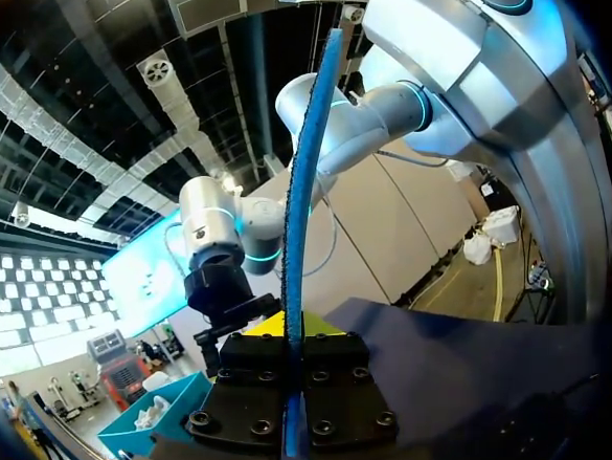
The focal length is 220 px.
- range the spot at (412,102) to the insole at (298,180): 45 cm.
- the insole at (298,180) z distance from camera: 8 cm.
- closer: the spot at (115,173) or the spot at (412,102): The spot at (412,102).
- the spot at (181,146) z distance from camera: 428 cm.
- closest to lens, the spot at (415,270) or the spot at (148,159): The spot at (415,270).
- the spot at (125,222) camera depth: 510 cm.
